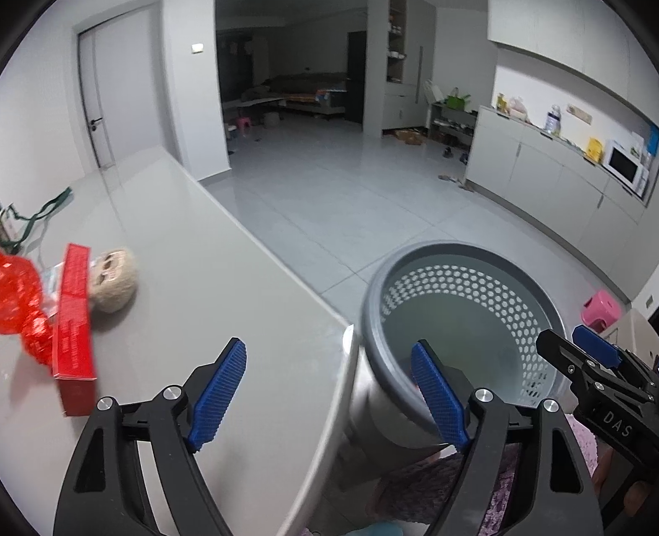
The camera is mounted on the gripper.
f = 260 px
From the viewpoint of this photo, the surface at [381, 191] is 1.93 m away.
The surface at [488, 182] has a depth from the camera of 1.90 m.
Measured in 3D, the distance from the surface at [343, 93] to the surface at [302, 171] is 2.63 m.
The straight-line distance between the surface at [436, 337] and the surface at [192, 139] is 2.28 m.
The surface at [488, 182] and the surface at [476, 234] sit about 0.76 m from each other.
